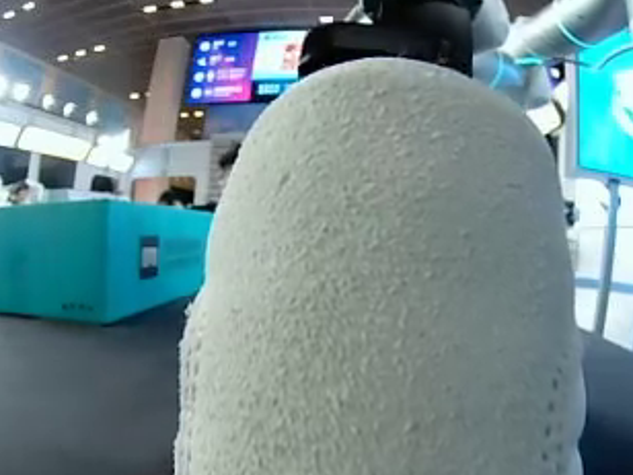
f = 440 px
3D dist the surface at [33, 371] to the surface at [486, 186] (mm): 349
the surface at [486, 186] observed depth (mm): 62
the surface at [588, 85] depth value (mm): 1320
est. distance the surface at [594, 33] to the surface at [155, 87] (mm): 7270
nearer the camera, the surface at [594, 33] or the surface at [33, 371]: surface at [33, 371]
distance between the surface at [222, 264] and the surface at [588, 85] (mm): 1706
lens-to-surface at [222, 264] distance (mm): 66
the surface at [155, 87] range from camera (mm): 6643
